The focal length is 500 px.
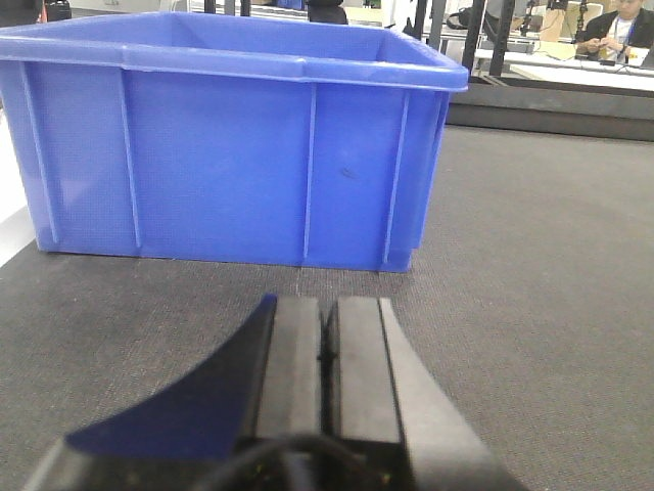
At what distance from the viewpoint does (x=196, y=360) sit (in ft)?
1.015

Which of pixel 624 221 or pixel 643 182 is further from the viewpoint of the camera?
pixel 643 182

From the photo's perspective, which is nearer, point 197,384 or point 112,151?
point 197,384

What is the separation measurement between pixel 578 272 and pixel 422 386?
43.5cm

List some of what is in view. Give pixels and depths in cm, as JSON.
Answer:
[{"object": "belt", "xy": [552, 306], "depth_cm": 40.3}]

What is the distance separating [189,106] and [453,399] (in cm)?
25.9

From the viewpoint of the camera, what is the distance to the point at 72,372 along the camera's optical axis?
29.2cm

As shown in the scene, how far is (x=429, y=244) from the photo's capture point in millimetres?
486

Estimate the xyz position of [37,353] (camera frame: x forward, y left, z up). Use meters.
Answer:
(0.305, 0.167, -0.079)

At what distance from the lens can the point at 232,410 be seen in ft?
0.231

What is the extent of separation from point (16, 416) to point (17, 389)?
21 mm

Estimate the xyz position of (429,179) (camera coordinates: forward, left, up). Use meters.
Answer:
(0.398, -0.091, 0.034)

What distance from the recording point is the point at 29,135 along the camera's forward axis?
369mm

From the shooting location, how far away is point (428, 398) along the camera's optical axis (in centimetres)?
8.3

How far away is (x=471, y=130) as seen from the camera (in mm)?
958

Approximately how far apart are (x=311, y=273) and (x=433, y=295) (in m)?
0.100

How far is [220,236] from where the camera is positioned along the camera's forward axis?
408 millimetres
